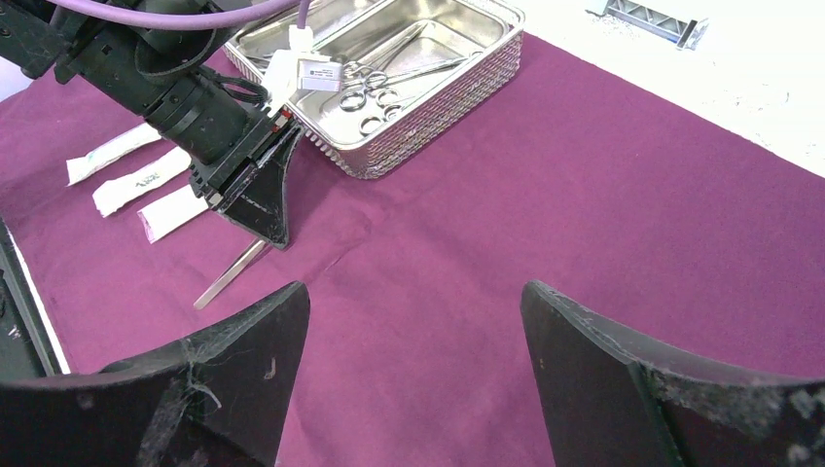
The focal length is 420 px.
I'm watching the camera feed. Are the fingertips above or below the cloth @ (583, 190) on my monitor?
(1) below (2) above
(1)
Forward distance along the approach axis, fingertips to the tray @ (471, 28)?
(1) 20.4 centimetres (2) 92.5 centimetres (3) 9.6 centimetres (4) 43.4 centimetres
(4)
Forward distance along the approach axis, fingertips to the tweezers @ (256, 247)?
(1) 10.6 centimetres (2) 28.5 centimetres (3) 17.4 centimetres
(3)
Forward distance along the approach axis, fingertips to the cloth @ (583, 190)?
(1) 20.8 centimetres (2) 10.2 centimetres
(1)
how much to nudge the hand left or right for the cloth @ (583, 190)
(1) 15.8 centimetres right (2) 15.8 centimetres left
(1)
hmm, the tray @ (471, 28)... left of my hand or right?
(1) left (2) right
(2)
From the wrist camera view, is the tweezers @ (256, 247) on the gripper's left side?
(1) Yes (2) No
(1)
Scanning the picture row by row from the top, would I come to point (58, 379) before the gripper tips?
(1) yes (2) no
(2)
